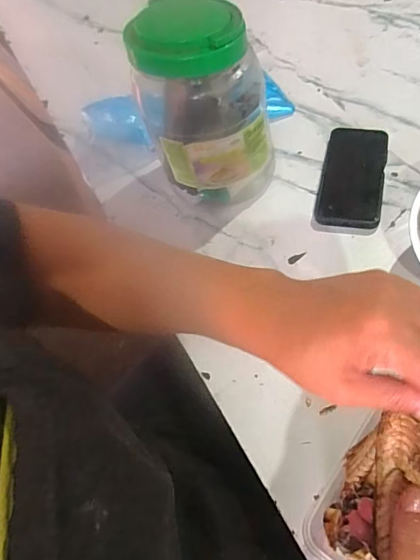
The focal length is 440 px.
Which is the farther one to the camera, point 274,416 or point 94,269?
point 274,416

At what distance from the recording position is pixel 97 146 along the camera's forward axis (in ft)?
2.19

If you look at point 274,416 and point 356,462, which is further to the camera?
point 274,416

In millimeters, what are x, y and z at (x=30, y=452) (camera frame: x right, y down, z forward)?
(-65, 67, 194)

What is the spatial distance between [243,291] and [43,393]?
0.373 ft

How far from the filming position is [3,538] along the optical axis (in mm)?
175

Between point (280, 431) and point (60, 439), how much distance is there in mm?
247

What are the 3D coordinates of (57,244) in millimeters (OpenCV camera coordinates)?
(-91, -24, 318)

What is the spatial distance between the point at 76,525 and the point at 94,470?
2.3 cm

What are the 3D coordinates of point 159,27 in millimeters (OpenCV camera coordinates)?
(-40, -245, 450)

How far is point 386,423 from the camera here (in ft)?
0.80

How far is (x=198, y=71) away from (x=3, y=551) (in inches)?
15.57

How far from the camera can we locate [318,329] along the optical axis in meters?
0.22

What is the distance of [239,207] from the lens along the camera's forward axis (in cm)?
55.6

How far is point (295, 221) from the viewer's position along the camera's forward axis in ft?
1.73

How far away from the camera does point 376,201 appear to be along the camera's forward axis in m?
0.50

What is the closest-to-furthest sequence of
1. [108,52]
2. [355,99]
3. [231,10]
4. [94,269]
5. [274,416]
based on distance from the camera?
[94,269] < [274,416] < [231,10] < [355,99] < [108,52]

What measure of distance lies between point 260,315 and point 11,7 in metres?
1.03

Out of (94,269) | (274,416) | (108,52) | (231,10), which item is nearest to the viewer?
(94,269)

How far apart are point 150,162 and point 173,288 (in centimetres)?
39.2

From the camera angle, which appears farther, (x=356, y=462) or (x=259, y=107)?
(x=259, y=107)

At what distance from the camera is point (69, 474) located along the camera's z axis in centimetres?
19.7

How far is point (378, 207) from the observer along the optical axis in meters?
0.50
